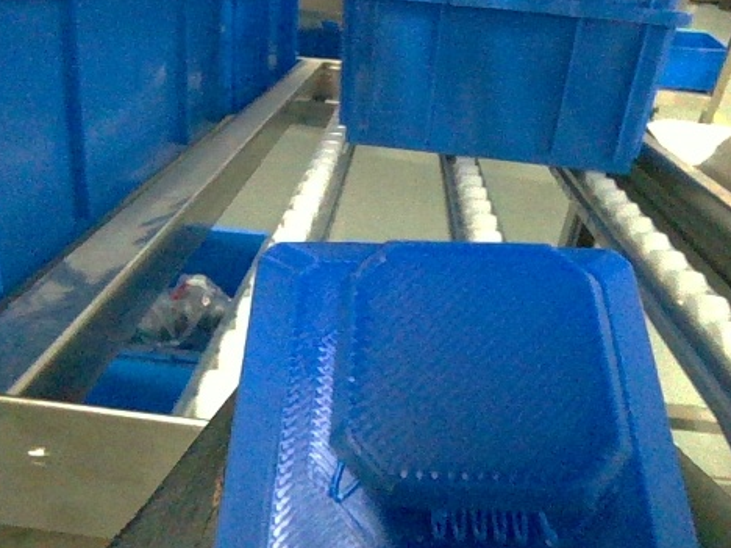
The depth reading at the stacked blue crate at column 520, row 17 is 61.3 centimeters.
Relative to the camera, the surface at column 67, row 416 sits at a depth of 24.8 centimeters.
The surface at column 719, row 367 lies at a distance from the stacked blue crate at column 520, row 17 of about 39.0 centimeters.
